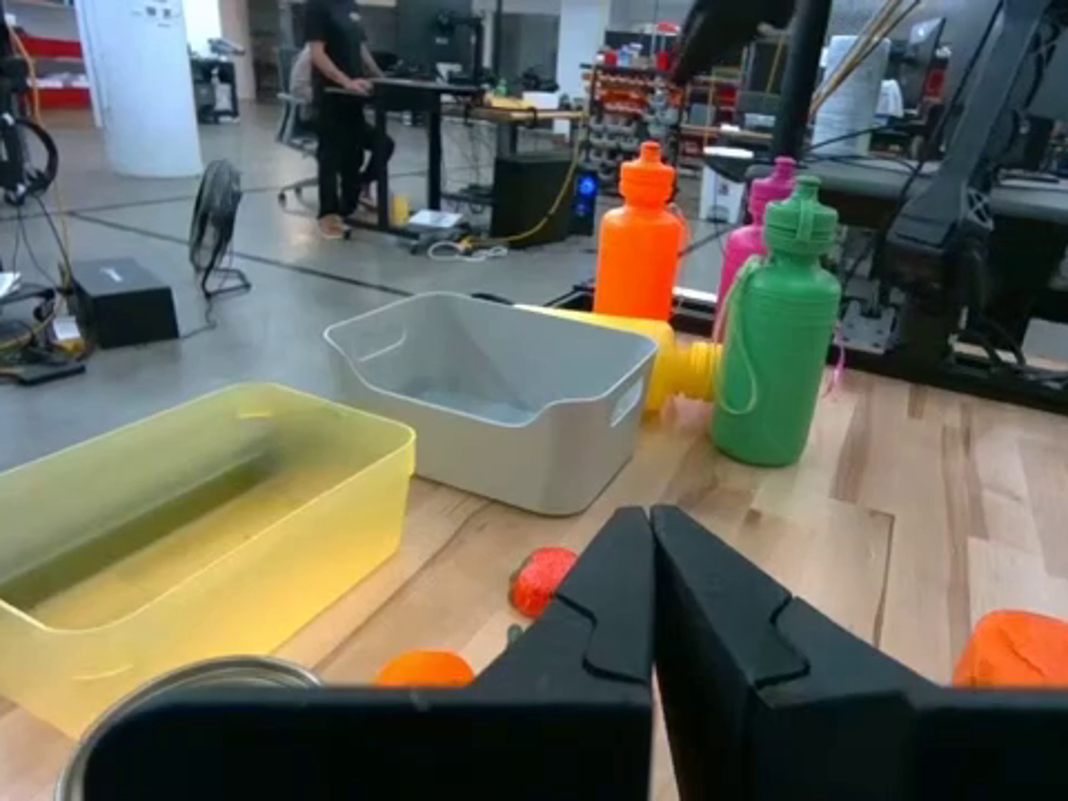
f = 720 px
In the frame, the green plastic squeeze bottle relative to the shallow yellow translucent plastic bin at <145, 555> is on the right.
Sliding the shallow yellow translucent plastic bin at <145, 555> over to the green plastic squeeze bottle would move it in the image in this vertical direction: up.
